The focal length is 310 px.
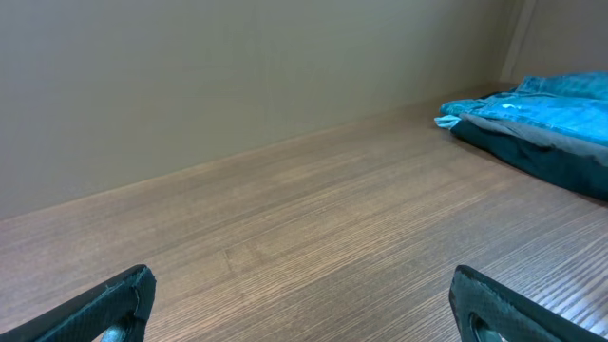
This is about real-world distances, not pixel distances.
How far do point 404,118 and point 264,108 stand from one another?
1.087 feet

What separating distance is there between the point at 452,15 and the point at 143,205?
0.788 metres

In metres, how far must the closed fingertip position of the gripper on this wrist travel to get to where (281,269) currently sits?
0.262

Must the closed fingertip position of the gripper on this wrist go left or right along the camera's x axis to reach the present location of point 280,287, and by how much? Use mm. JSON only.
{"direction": "left", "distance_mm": 24}

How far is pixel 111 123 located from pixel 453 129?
0.622m

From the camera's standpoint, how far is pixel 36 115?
45.8 cm

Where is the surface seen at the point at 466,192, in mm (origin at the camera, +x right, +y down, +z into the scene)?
(234, 30, 442)

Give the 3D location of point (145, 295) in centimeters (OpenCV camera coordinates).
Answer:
(-4.7, 3.7, 9.1)

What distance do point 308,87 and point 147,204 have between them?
37.9 cm

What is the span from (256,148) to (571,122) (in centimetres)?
55.5

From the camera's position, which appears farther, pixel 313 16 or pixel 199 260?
pixel 313 16

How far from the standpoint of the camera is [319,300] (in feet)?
0.994

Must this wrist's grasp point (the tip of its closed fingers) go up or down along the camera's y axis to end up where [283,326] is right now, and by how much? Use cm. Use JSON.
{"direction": "down", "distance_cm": 10.8}

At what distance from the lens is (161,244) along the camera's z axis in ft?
1.318

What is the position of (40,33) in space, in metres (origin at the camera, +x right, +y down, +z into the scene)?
(-0.364, -0.190, 0.420)

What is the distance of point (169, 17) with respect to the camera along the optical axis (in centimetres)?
48.0

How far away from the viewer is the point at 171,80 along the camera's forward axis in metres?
0.521

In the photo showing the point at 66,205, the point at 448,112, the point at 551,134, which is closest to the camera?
the point at 551,134

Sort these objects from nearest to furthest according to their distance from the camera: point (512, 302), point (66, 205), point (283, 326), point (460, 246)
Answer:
point (512, 302)
point (283, 326)
point (460, 246)
point (66, 205)

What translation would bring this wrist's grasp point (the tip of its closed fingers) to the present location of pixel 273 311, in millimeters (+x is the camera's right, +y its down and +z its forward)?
(-29, 101, 202)

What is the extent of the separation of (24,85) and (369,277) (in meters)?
0.536

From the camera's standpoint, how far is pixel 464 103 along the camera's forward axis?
662mm

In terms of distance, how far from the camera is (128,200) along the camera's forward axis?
510mm

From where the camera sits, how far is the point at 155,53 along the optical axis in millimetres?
493

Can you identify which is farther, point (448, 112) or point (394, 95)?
point (394, 95)

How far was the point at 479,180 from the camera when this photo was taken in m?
0.466

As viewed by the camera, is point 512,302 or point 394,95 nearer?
point 512,302
